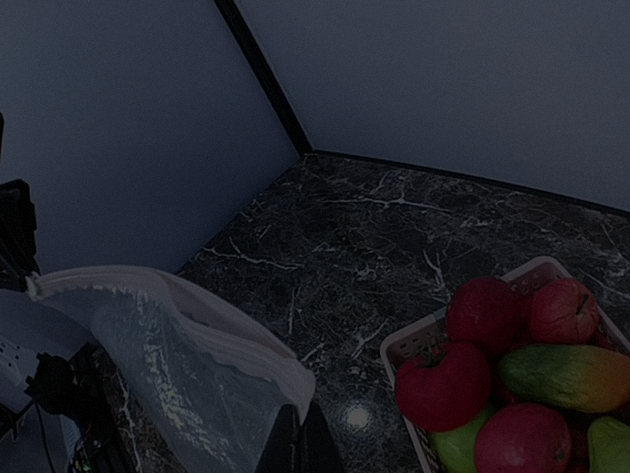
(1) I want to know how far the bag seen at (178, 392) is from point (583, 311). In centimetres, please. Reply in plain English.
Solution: ~31.1 centimetres
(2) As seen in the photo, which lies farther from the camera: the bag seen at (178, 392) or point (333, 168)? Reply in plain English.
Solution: Point (333, 168), I'd say.
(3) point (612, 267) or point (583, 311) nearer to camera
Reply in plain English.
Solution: Looks like point (583, 311).
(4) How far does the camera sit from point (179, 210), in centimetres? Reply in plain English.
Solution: It's 79.7 centimetres away.
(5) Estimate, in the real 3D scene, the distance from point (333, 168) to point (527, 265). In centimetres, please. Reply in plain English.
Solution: Best guess: 53.1 centimetres.
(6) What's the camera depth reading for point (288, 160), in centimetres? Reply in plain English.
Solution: Maybe 96.1 centimetres.
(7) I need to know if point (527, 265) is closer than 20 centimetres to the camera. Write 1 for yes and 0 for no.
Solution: 0
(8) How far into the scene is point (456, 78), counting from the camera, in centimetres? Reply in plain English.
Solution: Somewhere near 51.7 centimetres.
